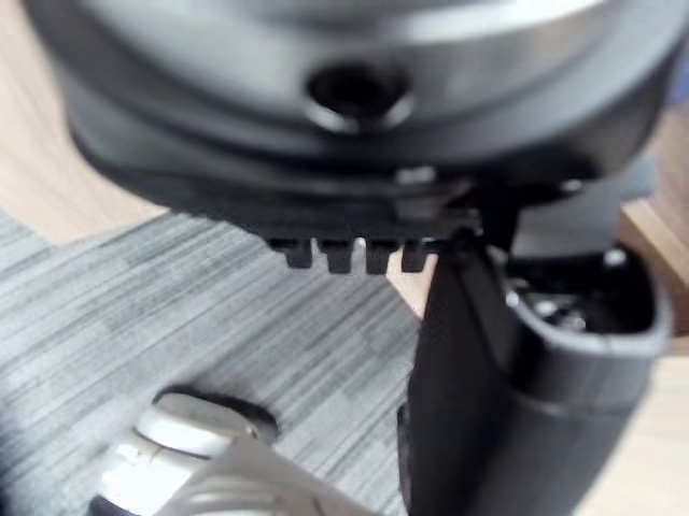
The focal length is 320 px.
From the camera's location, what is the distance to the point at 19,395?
451 mm

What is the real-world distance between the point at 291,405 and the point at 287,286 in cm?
20.7

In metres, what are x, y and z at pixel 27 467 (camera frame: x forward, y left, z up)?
(0.431, 0.456, -0.256)

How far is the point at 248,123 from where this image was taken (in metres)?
0.05

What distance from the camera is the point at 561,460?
0.05 meters

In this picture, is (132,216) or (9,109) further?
(132,216)

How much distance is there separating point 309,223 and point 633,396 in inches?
2.51

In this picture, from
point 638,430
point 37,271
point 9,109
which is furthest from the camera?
point 37,271

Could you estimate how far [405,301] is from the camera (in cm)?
65.4

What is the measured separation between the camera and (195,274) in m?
0.56

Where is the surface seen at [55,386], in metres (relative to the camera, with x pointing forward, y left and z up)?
(0.466, 0.443, -0.154)

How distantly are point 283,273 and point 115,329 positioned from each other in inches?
10.76

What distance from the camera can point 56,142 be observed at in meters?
0.33

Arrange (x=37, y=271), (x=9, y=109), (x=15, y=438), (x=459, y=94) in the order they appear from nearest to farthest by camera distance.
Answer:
1. (x=459, y=94)
2. (x=9, y=109)
3. (x=15, y=438)
4. (x=37, y=271)

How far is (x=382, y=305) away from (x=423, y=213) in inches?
22.76

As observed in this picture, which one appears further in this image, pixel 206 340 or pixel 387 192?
pixel 206 340

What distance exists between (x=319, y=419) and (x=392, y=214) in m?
0.55

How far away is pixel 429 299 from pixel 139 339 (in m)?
0.57

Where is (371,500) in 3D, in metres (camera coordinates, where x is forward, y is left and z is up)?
(0.541, -0.021, -0.368)

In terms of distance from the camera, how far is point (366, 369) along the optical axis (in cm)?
59.5

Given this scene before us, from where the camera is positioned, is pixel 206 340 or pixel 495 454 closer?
pixel 495 454

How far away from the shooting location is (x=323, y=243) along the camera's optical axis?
0.11m

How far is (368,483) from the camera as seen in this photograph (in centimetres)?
54.7
